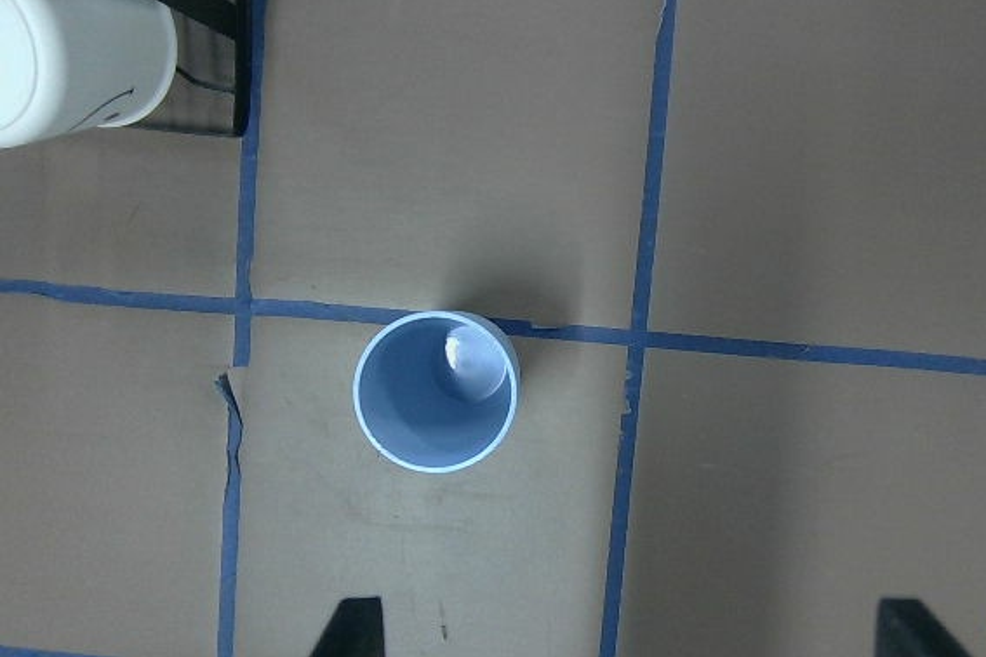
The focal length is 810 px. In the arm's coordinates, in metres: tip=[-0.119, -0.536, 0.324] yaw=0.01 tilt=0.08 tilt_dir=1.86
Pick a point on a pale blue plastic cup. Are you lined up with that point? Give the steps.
Pale blue plastic cup: pixel (435, 386)
Spot straight below the gripper: (598, 403)
Error right in the image ≈ -0.097 m
Error up in the image ≈ 0.012 m
Image right, in the arm's axes = (cos(yaw), sin(yaw)) = (cos(0.01), sin(0.01)) = (1.000, 0.010)
Image up, in the arm's axes = (-sin(yaw), cos(yaw)) = (-0.010, 1.000)
Move = error right × image right + error up × image up = -0.097 × (1.000, 0.010) + 0.012 × (-0.010, 1.000) = (-0.097, 0.011) m
Target = tip + move = (-0.119, -0.536) + (-0.097, 0.011) = (-0.216, -0.525) m
Distance to move = √((-0.097)² + 0.011²) = 0.098 m
Lined up (within 0.02 m)? 0.098 ≥ 0.02, so no
